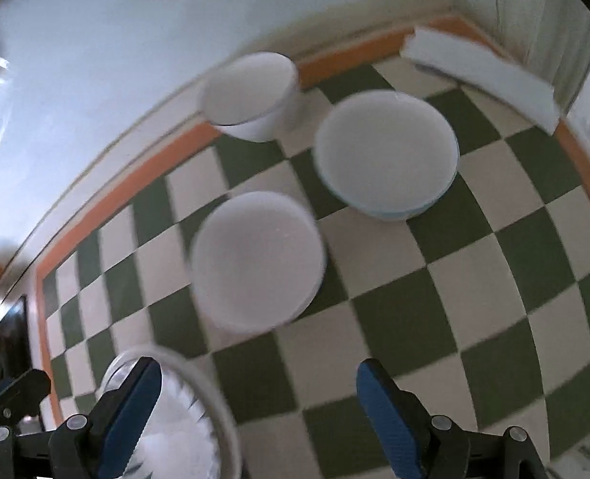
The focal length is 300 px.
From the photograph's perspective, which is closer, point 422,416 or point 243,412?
point 422,416

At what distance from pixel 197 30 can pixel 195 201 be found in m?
0.218

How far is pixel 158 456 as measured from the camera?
24.0cm

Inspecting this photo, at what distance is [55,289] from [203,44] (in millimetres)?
482

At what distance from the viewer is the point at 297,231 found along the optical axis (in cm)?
25.4

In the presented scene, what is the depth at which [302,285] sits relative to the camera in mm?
239

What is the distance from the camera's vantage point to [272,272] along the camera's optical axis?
25.4 cm

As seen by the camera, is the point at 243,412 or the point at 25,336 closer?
the point at 243,412

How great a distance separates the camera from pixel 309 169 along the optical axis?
1.008ft

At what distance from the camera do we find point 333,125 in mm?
245

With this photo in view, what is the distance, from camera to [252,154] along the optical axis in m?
0.337

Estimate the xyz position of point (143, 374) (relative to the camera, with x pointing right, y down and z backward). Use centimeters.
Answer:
(-5.2, 4.6, -8.5)

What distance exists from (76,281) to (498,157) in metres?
0.609

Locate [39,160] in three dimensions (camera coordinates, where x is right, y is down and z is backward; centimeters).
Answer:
(-36.7, -13.6, -30.9)

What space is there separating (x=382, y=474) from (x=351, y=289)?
179 millimetres

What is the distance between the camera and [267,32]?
312 millimetres

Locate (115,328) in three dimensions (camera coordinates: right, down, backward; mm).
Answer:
(-242, 115, -337)

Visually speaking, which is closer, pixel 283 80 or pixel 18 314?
pixel 283 80

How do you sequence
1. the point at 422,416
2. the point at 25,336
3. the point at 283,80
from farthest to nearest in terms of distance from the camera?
the point at 25,336 > the point at 283,80 > the point at 422,416

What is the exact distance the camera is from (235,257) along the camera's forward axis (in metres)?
0.269

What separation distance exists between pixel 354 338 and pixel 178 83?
36.6cm

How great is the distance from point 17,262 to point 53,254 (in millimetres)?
143

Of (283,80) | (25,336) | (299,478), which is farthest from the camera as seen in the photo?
(25,336)
